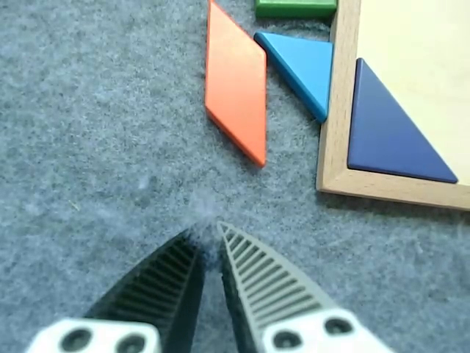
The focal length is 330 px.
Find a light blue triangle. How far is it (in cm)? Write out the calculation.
Location: (302, 60)
Endpoints: (286, 80), (331, 44)
Size in pixels = √((331 − 286)² + (80 − 44)²) = 58 px
Real size ≈ 2.5 cm
Distance = focal length × real size / size in pixels = 330 × 2.5 / 58 = 14.2 cm
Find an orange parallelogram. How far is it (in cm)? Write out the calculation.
Location: (236, 60)
Endpoints: (205, 83), (265, 83)
Size in pixels = 265 − 205 = 60 px
Real size ≈ 2.4 cm
Distance = focal length × real size / size in pixels = 330 × 2.4 / 60 = 13.2 cm
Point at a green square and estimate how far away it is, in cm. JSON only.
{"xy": [273, 11], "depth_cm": 14.5}
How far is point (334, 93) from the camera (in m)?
0.14
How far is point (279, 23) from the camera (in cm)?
15.0
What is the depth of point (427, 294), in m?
0.14
